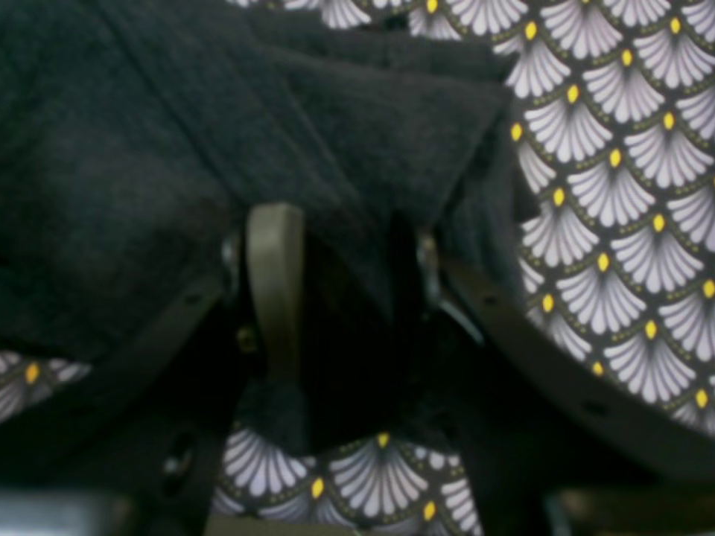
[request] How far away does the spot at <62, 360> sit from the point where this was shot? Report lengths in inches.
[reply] 4.8
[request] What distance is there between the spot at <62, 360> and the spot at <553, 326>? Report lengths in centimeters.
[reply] 16.4
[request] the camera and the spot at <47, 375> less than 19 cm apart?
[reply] Yes
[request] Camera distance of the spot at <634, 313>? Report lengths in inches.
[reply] 6.0
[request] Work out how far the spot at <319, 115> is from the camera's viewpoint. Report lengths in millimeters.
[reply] 112
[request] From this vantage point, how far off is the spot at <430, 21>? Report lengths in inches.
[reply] 6.1
